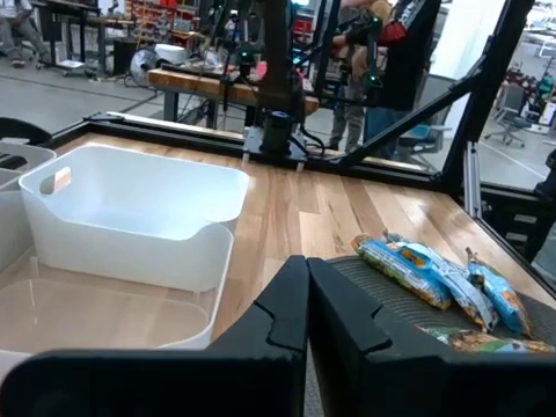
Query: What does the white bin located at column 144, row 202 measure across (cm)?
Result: 17 cm
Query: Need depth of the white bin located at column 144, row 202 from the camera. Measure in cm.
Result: 45 cm
